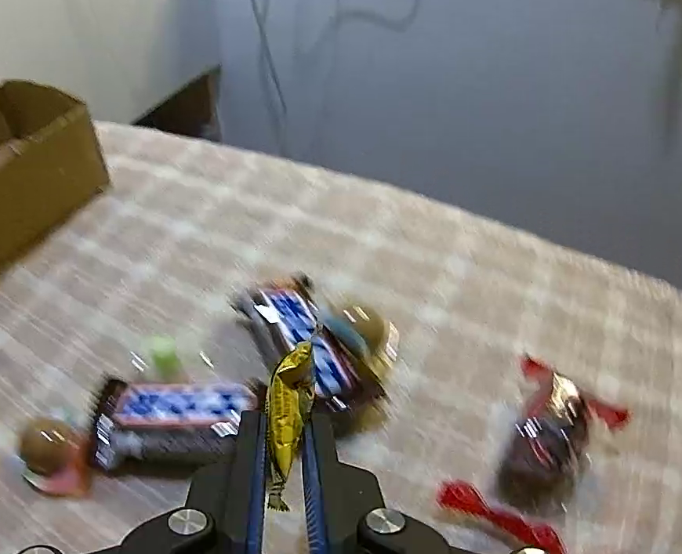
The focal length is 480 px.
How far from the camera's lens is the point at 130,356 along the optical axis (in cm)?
21.0

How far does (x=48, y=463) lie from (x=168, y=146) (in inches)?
9.60

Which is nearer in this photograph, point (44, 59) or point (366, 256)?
point (366, 256)

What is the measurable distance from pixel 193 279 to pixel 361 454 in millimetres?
126

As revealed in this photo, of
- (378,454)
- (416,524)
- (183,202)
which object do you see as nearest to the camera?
(416,524)

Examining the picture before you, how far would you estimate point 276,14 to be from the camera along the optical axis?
665 millimetres

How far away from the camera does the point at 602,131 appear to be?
1.882ft

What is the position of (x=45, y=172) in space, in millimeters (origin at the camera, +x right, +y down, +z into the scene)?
(-174, -66, 247)

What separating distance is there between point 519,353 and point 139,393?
6.75 inches

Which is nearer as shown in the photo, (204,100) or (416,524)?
(416,524)

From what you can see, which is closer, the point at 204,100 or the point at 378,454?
the point at 378,454

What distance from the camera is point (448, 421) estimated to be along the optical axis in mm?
195

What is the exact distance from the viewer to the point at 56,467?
0.161 metres

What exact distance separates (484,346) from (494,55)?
50.6 centimetres

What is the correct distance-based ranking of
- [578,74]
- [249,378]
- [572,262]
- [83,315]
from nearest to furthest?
1. [249,378]
2. [83,315]
3. [572,262]
4. [578,74]

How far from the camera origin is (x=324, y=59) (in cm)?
69.0

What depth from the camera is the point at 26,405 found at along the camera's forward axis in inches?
7.34

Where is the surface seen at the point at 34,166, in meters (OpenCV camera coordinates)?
(-0.176, -0.068, 0.238)

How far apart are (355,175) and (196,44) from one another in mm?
344

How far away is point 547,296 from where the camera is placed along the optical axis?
0.244 meters

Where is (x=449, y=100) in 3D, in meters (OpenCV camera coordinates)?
(0.160, -0.253, 0.654)

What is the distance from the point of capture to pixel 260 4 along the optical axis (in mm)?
660

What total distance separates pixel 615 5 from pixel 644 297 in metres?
0.435
